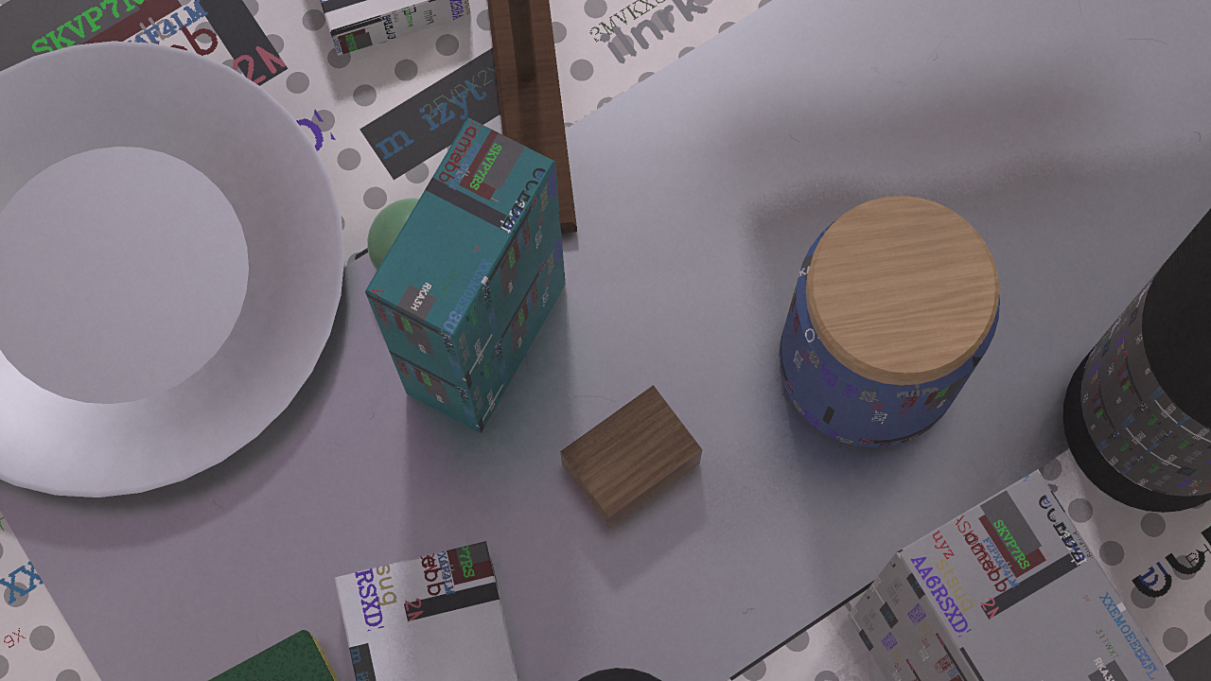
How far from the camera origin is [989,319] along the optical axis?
878 millimetres

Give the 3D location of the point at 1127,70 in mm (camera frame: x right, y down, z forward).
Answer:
(255, -132, 1040)

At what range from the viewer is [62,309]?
100.7cm

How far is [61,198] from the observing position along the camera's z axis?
102.2 cm

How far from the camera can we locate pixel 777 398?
99.8 cm

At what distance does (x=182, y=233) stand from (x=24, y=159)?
8.6cm

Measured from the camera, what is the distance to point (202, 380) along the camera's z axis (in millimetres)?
996

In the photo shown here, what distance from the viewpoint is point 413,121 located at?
1036 mm

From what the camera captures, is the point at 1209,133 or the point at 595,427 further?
the point at 1209,133

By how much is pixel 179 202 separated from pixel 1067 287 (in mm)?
427

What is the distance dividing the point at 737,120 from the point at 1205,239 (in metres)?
0.314

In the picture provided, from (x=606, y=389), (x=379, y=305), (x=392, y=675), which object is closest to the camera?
(x=379, y=305)

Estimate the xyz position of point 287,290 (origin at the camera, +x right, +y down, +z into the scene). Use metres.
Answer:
(-0.150, -0.023, 1.001)

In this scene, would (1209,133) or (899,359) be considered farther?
(1209,133)

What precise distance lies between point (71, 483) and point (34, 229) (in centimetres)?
13.2

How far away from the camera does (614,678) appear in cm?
91.2

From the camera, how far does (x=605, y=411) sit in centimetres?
99.7
